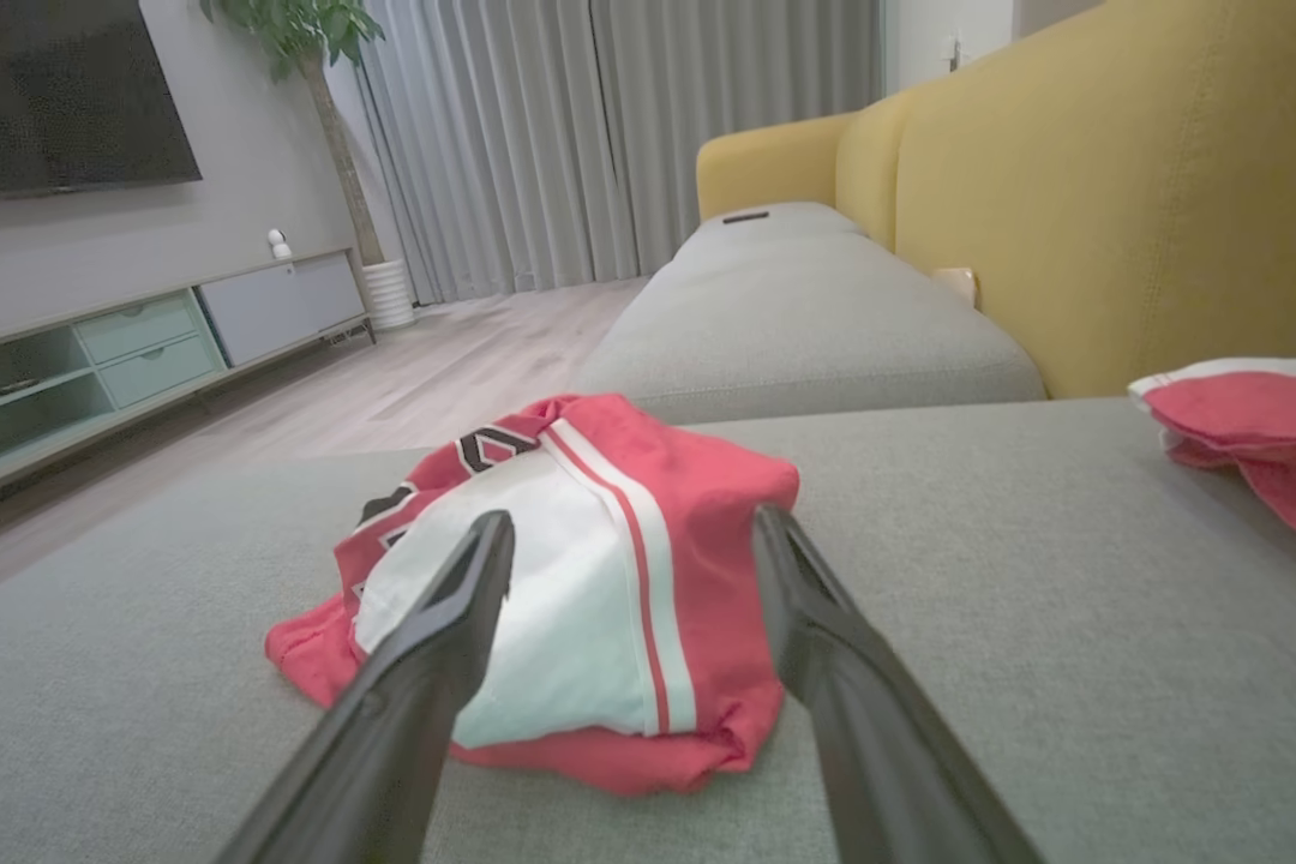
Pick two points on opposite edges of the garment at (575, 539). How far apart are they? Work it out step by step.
True size ≈ 15.6 cm
Endpoints: (487, 763), (629, 404)
Size in pixels = √((629 − 487)² + (763 − 404)²) = 386 px
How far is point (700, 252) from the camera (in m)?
1.48
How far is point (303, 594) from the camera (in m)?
0.33
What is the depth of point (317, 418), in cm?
204.0
